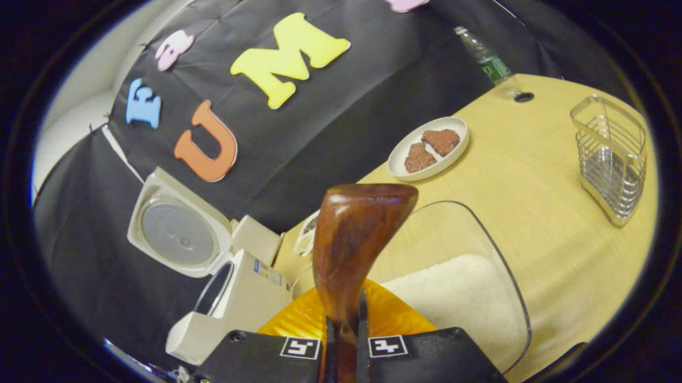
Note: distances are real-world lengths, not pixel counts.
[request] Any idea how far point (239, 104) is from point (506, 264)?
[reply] around 32.6 in
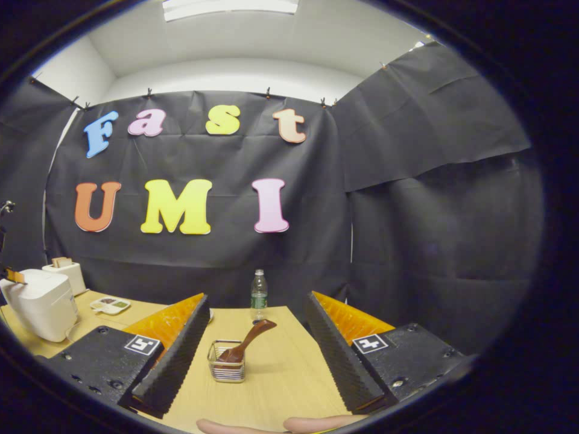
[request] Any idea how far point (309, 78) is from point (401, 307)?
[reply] around 77.5 in
